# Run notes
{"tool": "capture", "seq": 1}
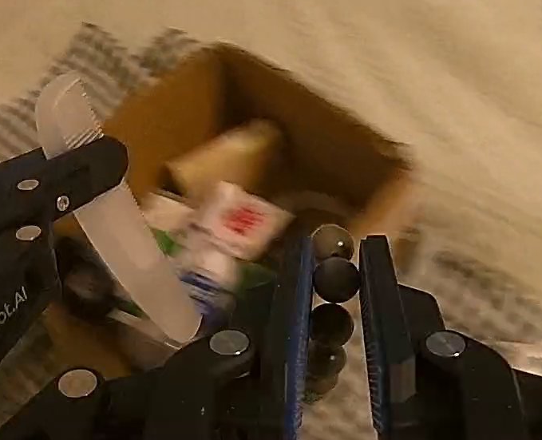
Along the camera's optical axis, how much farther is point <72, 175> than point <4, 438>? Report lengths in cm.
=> 7.3
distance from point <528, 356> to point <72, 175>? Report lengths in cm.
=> 37.4
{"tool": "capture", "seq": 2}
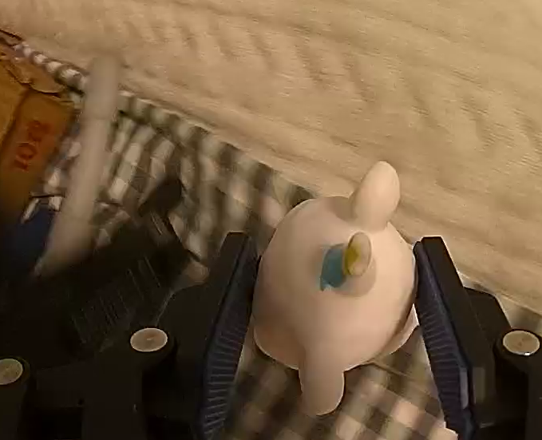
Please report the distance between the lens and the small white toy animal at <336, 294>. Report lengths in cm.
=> 10.1
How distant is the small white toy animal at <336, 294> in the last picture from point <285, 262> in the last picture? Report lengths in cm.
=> 1.4
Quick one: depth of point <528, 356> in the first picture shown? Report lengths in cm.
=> 36.1
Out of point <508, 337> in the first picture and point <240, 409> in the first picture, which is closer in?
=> point <240, 409> in the first picture
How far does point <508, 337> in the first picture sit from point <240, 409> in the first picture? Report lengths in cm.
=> 36.6
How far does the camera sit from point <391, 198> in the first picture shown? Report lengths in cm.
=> 34.4
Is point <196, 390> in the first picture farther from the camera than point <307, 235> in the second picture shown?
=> No
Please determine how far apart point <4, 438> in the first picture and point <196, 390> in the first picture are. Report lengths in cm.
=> 3.2
